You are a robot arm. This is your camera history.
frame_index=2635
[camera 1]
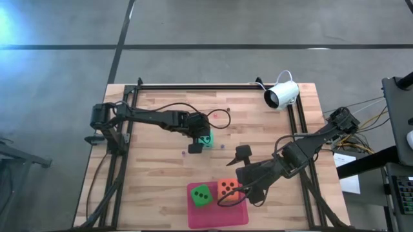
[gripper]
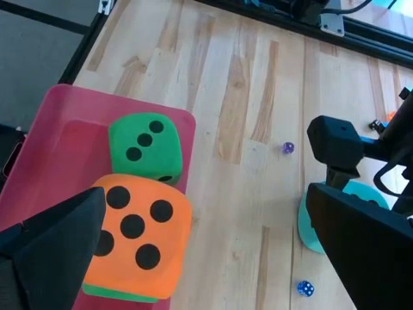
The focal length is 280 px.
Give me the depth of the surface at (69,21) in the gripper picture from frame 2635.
Approx. 146.4 centimeters.
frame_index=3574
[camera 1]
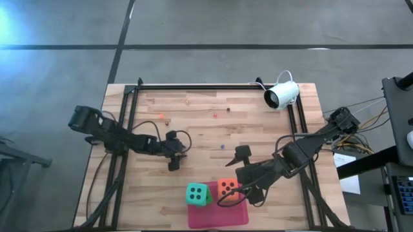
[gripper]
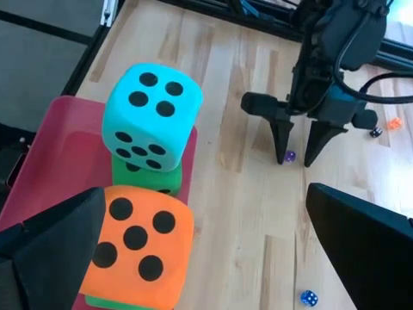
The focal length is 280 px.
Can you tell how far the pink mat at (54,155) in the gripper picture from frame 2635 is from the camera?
Approx. 35.6 centimeters.
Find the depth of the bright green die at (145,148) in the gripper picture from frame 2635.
Approx. 30.5 centimeters.
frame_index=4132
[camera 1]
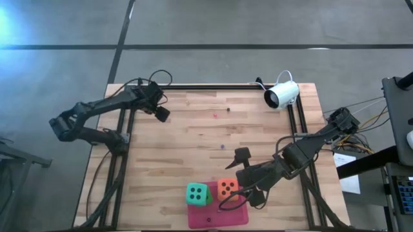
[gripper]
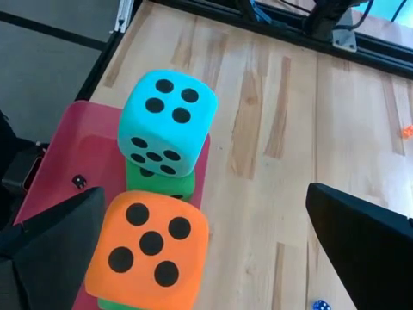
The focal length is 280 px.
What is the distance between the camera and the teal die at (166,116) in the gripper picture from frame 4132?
Approx. 24.7 centimeters.
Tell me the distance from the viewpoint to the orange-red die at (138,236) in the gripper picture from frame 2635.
Approx. 19.1 centimeters.
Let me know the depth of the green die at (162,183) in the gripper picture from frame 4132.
Approx. 30.3 centimeters.
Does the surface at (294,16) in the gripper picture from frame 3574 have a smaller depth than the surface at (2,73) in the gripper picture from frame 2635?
Yes.
